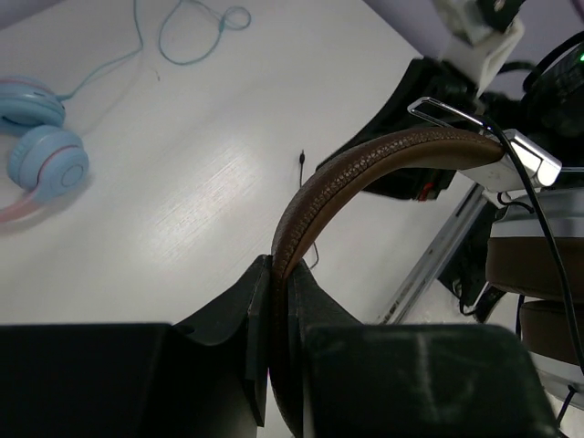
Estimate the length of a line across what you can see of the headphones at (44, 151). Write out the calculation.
Actual size ~ 14.8 cm
Edges: (44, 85), (44, 203)
Apparent size = 203 - 85 = 118 px
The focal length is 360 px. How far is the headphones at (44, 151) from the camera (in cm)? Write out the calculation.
Distance = focal length * actual size / apparent size = 360 * 14.8 / 118 = 45.2 cm
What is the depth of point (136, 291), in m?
0.46
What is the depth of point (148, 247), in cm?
48.1
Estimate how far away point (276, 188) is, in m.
0.56
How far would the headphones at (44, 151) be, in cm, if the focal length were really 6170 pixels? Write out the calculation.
Distance = focal length * actual size / apparent size = 6170 * 14.8 / 118 = 773.9 cm
